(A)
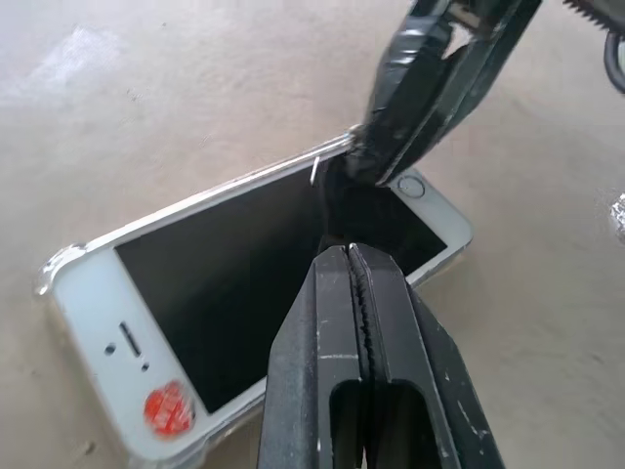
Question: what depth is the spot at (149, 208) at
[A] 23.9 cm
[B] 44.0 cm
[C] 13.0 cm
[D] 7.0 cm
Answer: C

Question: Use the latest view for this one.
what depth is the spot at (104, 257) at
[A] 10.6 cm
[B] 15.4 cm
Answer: A

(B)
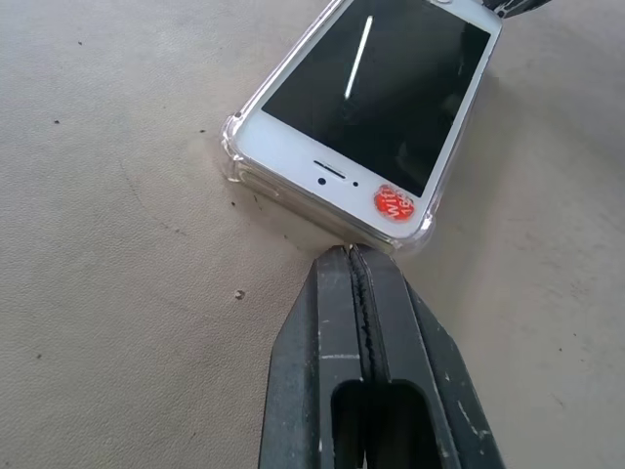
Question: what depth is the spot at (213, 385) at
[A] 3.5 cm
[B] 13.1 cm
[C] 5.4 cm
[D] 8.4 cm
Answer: D

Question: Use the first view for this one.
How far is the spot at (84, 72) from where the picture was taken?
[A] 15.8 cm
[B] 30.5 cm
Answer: A

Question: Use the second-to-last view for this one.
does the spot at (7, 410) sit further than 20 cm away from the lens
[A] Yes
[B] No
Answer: B

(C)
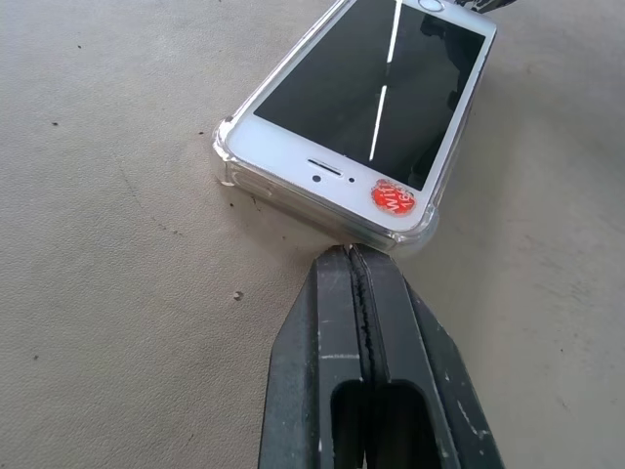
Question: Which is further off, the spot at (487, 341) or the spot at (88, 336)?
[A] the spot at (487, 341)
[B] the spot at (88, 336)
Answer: A

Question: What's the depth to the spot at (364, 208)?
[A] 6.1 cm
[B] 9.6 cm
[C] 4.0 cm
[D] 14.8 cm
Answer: B

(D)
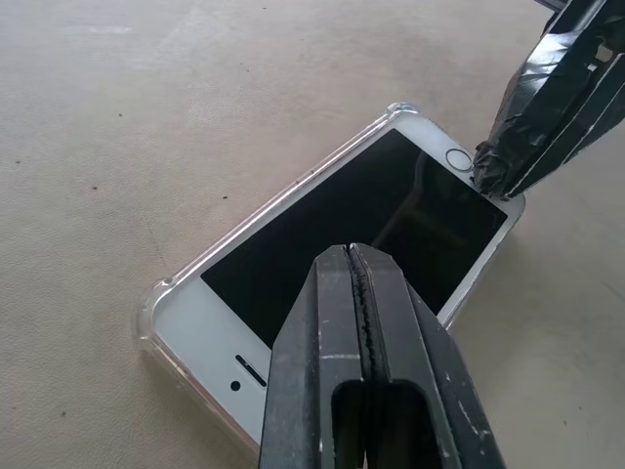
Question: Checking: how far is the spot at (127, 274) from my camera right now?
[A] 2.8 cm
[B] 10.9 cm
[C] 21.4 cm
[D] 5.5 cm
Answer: B

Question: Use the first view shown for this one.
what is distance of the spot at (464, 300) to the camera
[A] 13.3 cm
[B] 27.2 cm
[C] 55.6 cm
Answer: A

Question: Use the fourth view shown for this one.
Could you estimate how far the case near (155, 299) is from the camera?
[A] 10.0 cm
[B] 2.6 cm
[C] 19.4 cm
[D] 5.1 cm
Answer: A

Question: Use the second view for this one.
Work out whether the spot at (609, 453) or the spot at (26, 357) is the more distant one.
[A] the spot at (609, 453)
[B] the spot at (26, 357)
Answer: A

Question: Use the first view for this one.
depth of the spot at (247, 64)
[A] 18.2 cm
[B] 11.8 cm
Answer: A

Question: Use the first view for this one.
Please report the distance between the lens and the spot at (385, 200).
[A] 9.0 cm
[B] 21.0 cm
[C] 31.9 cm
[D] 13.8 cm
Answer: D

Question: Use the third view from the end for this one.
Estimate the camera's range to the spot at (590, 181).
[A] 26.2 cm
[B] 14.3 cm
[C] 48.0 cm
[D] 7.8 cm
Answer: B

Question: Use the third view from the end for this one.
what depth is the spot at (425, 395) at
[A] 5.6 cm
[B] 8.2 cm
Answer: A

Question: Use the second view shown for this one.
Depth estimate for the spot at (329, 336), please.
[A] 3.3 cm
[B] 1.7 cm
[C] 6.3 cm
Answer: C

